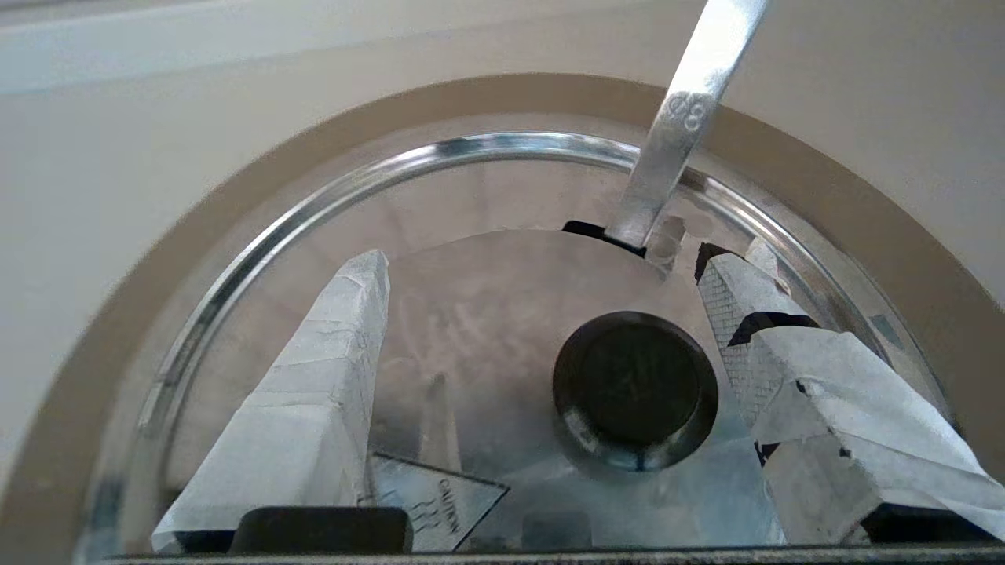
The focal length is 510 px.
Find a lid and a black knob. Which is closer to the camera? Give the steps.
Lid: at (486, 313), depth ≈ 17.8 cm
Black knob: at (634, 391), depth ≈ 14.8 cm
Depths: 14.8 < 17.8
Closer to the camera: black knob
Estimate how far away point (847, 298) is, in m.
0.17
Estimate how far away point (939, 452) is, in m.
0.07
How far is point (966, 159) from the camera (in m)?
0.20
